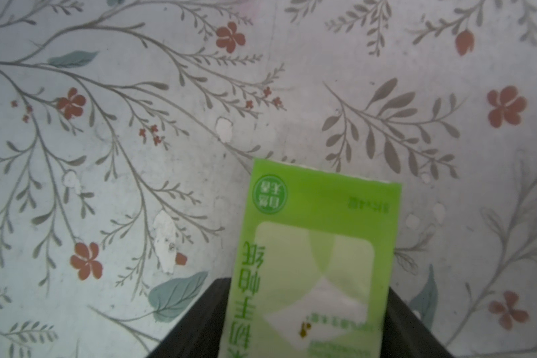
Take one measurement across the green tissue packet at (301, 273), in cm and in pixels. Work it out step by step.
Real size ≈ 5.2 cm
Opposite edges: (235, 263), (388, 286)
Size in the image = √((388 − 235)² + (286 − 263)²) = 155 px
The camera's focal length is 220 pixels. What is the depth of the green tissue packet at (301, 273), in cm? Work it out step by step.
Distance from the camera = focal length × real size ÷ size in the image = 220 × 5.2 ÷ 155 = 7.4 cm
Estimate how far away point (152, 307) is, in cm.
10.9
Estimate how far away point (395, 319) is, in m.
0.073
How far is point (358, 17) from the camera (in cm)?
10.5
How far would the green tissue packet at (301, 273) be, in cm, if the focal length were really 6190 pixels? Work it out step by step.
Distance from the camera = focal length × real size ÷ size in the image = 6190 × 5.2 ÷ 155 = 207.7 cm
